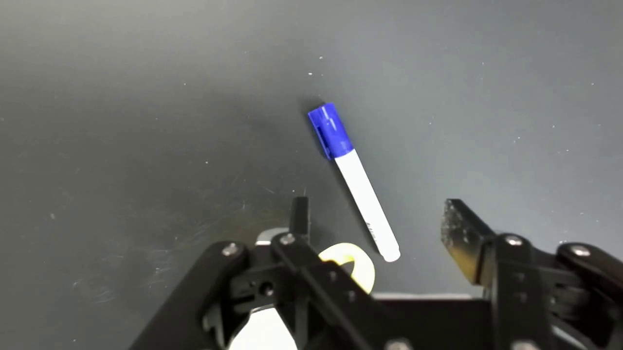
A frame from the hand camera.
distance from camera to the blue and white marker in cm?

Somewhere near 25.3 cm.

